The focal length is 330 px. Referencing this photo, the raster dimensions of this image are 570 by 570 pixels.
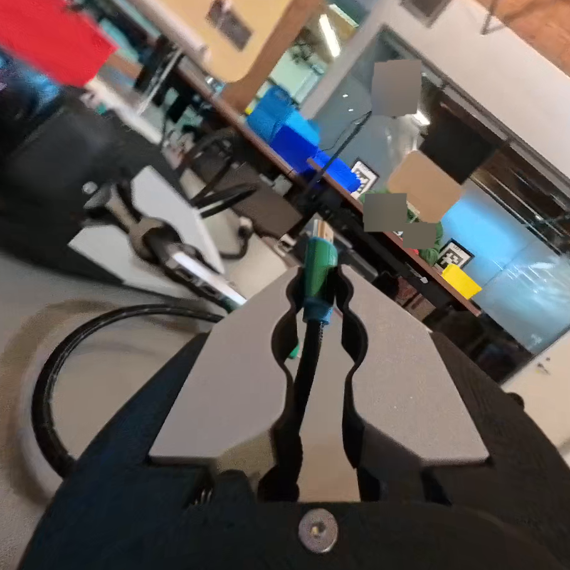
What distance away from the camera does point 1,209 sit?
19.7 centimetres

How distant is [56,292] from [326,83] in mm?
4433

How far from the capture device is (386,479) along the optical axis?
6.7 centimetres

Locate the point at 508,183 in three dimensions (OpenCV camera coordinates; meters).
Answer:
(2.454, -1.080, 3.379)

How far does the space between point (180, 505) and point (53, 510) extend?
0.070 ft

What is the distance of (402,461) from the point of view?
0.061 metres

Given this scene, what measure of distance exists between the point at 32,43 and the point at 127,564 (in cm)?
44.8

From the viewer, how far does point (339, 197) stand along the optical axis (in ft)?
5.988

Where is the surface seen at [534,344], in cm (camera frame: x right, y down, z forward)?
(284.3, 67.4, 339.9)

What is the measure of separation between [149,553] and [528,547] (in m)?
0.056

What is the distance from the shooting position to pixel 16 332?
185 millimetres

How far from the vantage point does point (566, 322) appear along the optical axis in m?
3.264

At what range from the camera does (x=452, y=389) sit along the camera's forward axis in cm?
7.2

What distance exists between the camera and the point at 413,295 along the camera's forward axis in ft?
10.215

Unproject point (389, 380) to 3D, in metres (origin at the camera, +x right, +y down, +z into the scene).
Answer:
(0.026, 0.023, 0.077)

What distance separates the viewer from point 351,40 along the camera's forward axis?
3.791m
